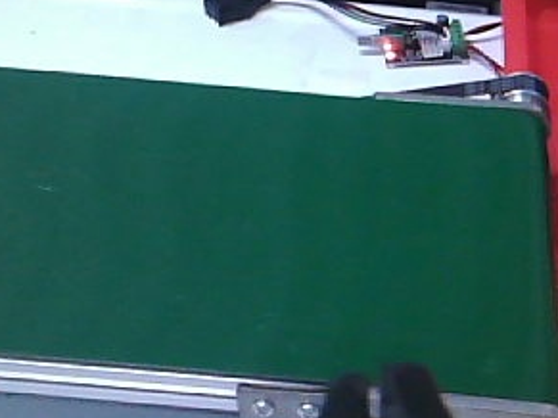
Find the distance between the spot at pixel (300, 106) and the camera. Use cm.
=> about 41.2 centimetres
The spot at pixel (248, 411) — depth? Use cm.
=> about 32.8 centimetres
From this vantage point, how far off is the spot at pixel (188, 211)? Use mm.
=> about 373 millimetres
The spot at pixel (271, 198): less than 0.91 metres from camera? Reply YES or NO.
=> YES
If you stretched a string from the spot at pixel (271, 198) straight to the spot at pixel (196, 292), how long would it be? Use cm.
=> about 5.3 centimetres
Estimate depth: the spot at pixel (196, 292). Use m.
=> about 0.346 metres
